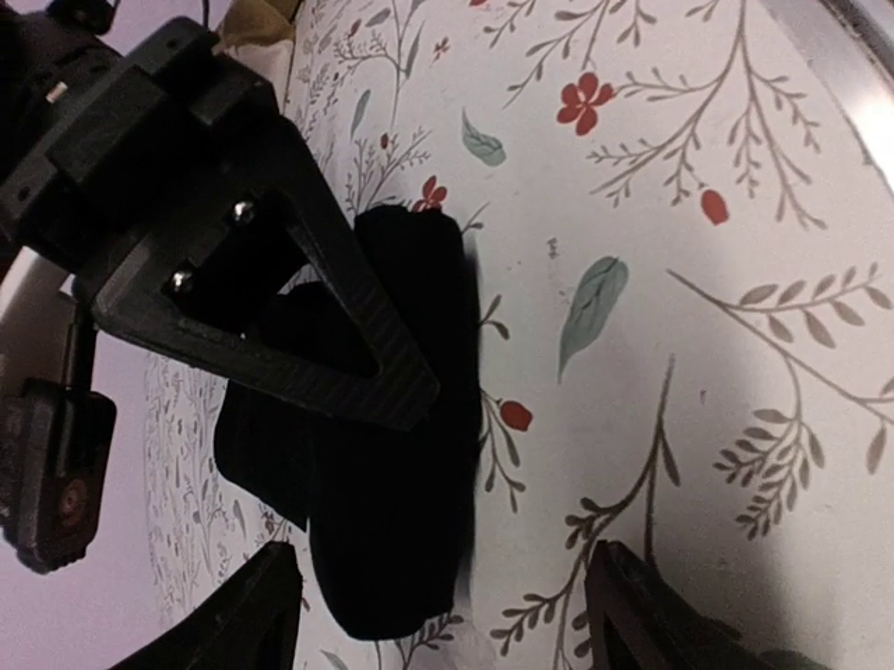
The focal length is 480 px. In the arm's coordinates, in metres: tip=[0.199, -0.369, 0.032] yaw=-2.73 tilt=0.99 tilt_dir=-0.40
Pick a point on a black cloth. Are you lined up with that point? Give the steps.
Black cloth: at (383, 494)
Going straight down, the gripper lands at: (522, 545)
Offset right in the picture ~ -0.021 m
Offset up in the picture ~ 0.015 m
Picture right, in the arm's axes = (cos(yaw), sin(yaw)) = (cos(-2.73), sin(-2.73)) = (-0.916, -0.400)
Picture up, in the arm's axes = (-sin(yaw), cos(yaw)) = (0.400, -0.916)
Move = offset right * picture right + offset up * picture up = -0.021 * (-0.916, -0.400) + 0.015 * (0.400, -0.916) = (0.025, -0.005) m
New position = tip + move = (0.199, -0.369) + (0.025, -0.005) = (0.224, -0.374) m
Length of the move = sqrt(0.025**2 + (-0.005)**2) = 0.025 m
Lined up (within 0.02 m)? 0.025 >= 0.02, so no
